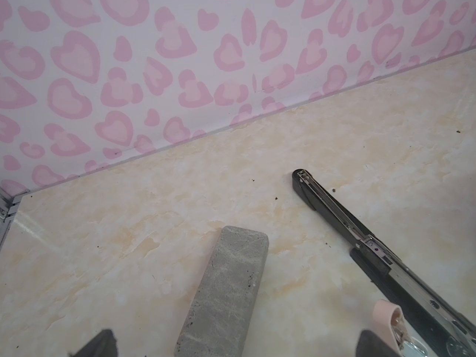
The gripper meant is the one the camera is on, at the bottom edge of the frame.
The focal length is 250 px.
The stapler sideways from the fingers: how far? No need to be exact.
18 centimeters to the right
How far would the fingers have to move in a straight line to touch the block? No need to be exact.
approx. 20 centimeters
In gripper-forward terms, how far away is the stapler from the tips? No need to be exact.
approx. 16 centimeters
